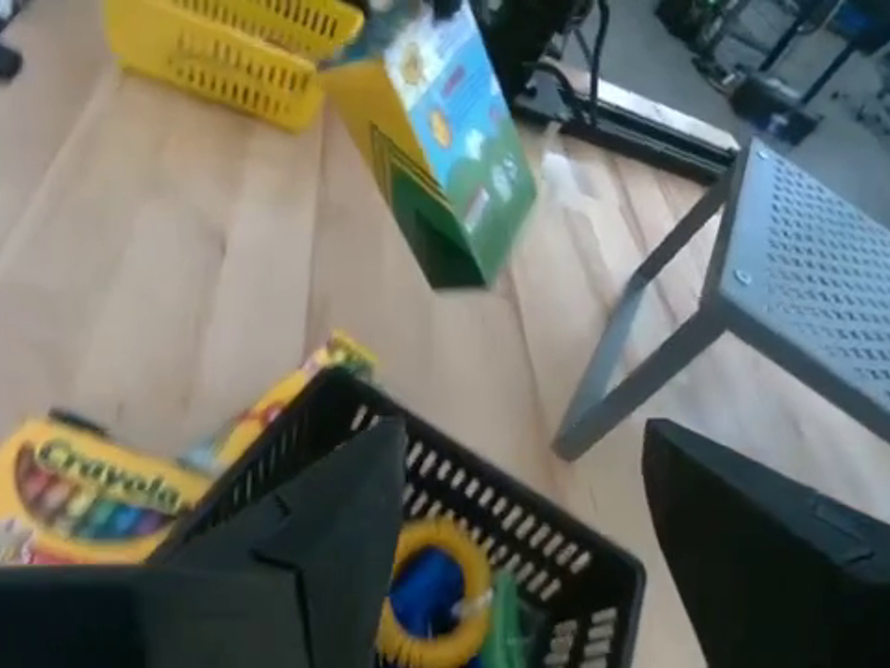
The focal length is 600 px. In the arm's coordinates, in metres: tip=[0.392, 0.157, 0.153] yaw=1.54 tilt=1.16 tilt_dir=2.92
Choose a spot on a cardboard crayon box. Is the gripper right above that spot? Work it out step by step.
Cardboard crayon box: pixel (67, 500)
Going straight down, the gripper lands: below the picture
Error right in the picture ~ -0.101 m
Error up in the picture ~ 0.037 m
Picture right, in the arm's axes = (cos(yaw), sin(yaw)) = (cos(1.54), sin(1.54)) = (0.031, 1.000)
Picture up, in the arm's axes = (-sin(yaw), cos(yaw)) = (-1.000, 0.031)
Move = error right * picture right + error up * picture up = -0.101 * (0.031, 1.000) + 0.037 * (-1.000, 0.031) = (-0.040, -0.100) m
New position = tip + move = (0.392, 0.157) + (-0.040, -0.100) = (0.352, 0.057) m
Distance to move = sqrt((-0.040)**2 + (-0.100)**2) = 0.108 m
Lined up (within 0.02 m)? 0.108 >= 0.02, so no
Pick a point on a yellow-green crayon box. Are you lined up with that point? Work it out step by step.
Yellow-green crayon box: pixel (410, 82)
Going straight down, the gripper lands: below the picture
Error right in the picture ~ -0.033 m
Error up in the picture ~ 0.133 m
Picture right, in the arm's axes = (cos(yaw), sin(yaw)) = (cos(1.54), sin(1.54)) = (0.031, 1.000)
Picture up, in the arm's axes = (-sin(yaw), cos(yaw)) = (-1.000, 0.031)
Move = error right * picture right + error up * picture up = -0.033 * (0.031, 1.000) + 0.133 * (-1.000, 0.031) = (-0.134, -0.029) m
New position = tip + move = (0.392, 0.157) + (-0.134, -0.029) = (0.258, 0.128) m
Distance to move = sqrt((-0.134)**2 + (-0.029)**2) = 0.137 m
Lined up (within 0.02 m)? 0.137 >= 0.02, so no
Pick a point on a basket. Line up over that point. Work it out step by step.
Basket: pixel (232, 49)
Going straight down, the gripper lands: below the picture
Error right in the picture ~ -0.130 m
Error up in the picture ~ 0.331 m
Picture right, in the arm's axes = (cos(yaw), sin(yaw)) = (cos(1.54), sin(1.54)) = (0.031, 1.000)
Picture up, in the arm's axes = (-sin(yaw), cos(yaw)) = (-1.000, 0.031)
Move = error right * picture right + error up * picture up = -0.130 * (0.031, 1.000) + 0.331 * (-1.000, 0.031) = (-0.335, -0.120) m
New position = tip + move = (0.392, 0.157) + (-0.335, -0.120) = (0.057, 0.037) m
Distance to move = sqrt((-0.335)**2 + (-0.120)**2) = 0.356 m
Lined up before the move (within 0.02 m)? 0.356 >= 0.02, so no
